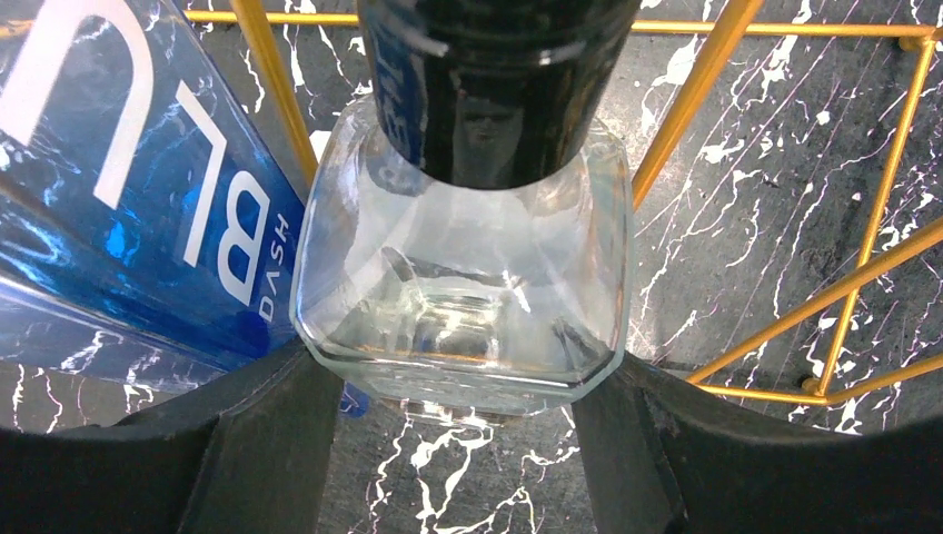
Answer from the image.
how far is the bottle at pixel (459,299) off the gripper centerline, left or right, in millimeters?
2 mm to the right to line up with the bottle at pixel (459,299).
